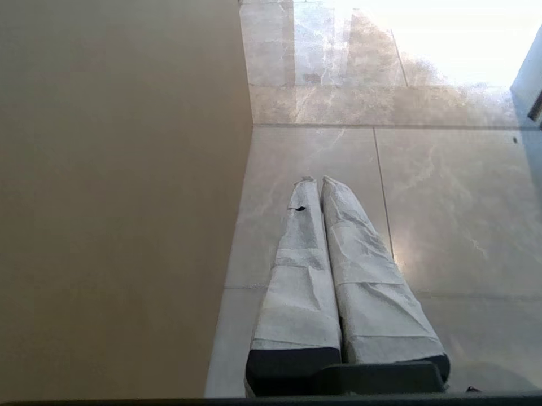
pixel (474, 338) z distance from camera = 0.75 metres.
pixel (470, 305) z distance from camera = 0.80 metres.
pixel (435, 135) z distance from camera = 1.19 metres.
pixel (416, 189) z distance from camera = 1.04 metres.
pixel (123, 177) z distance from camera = 0.40 metres.
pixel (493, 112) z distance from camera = 1.25 metres.
